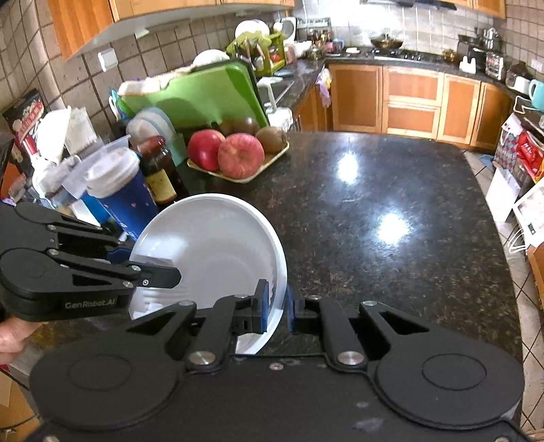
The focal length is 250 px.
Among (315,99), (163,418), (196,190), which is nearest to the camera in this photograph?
(163,418)

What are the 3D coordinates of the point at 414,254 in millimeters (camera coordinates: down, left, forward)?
(39, -173, 290)

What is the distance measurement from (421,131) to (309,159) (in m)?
2.345

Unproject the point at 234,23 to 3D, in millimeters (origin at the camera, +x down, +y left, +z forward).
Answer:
(-1569, 349, 1504)

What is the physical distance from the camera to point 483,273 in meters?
0.245

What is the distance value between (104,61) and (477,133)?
3.031 m

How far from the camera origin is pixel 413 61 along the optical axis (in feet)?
5.583

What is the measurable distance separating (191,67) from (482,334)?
0.801 m

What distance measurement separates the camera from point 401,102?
203.6 cm

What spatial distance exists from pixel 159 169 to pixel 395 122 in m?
2.473

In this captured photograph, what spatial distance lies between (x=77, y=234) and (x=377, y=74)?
97.33 inches

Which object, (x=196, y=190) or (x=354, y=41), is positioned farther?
(x=354, y=41)

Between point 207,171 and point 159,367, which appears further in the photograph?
point 207,171

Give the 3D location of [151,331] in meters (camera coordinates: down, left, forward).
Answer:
(0.036, 0.043, 0.072)

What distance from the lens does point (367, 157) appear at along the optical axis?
1.476 feet

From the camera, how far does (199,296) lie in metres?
0.189

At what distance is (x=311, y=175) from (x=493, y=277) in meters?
0.335

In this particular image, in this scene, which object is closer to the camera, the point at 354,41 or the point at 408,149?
the point at 408,149

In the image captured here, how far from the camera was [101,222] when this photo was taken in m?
0.345

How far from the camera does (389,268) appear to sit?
0.933ft

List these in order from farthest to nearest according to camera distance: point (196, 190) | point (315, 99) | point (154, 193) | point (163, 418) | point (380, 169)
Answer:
1. point (315, 99)
2. point (196, 190)
3. point (380, 169)
4. point (154, 193)
5. point (163, 418)

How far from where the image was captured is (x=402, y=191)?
372 millimetres

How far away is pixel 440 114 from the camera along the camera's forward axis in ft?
6.397
